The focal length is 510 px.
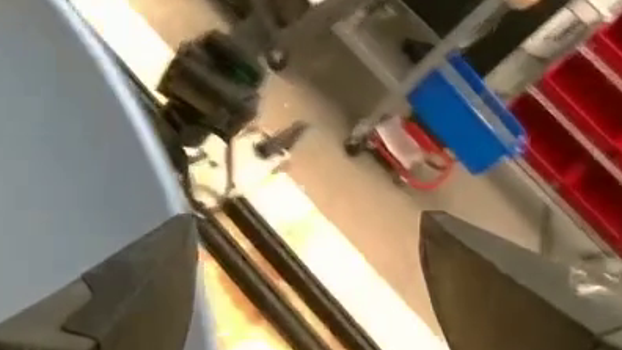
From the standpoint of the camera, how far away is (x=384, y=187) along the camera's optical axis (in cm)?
234.9

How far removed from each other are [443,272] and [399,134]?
2.415 m

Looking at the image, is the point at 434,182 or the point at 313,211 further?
the point at 434,182

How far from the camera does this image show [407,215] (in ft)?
7.606

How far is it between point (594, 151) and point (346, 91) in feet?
4.825

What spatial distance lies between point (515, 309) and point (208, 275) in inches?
16.20

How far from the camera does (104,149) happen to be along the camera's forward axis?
141mm

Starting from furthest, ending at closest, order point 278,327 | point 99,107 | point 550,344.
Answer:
point 278,327, point 99,107, point 550,344

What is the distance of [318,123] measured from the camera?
233.2 cm

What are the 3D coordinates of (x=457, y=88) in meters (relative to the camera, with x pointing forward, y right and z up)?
(2.309, 0.644, 0.387)

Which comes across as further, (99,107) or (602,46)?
(602,46)

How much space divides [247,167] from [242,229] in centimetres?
8.8

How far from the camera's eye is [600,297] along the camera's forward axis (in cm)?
7.5

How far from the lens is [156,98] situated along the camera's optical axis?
1.610 ft

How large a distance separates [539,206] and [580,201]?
0.287 metres

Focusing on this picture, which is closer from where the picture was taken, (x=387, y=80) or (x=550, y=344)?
(x=550, y=344)

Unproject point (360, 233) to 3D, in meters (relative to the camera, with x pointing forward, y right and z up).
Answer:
(2.012, 0.184, -0.222)

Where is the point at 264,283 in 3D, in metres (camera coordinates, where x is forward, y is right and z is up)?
(0.477, -0.044, -0.100)

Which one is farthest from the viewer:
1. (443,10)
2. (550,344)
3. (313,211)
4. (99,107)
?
(443,10)

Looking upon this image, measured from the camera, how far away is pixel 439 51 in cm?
216.0

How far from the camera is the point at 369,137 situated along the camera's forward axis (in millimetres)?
2442

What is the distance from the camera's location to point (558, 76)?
3.080 meters

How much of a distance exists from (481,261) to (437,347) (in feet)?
1.912
